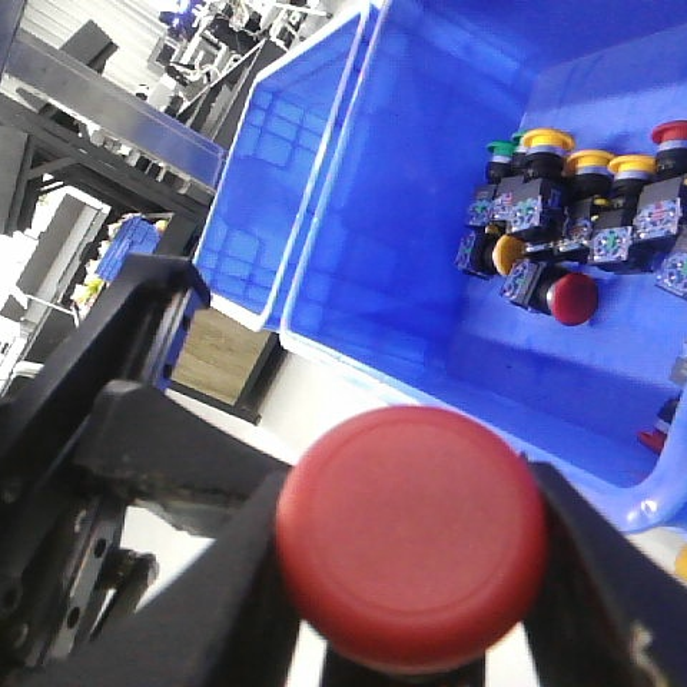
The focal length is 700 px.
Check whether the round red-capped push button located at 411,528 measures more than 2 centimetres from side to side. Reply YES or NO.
YES.
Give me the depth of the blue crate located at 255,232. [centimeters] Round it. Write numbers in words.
One hundred three centimetres.
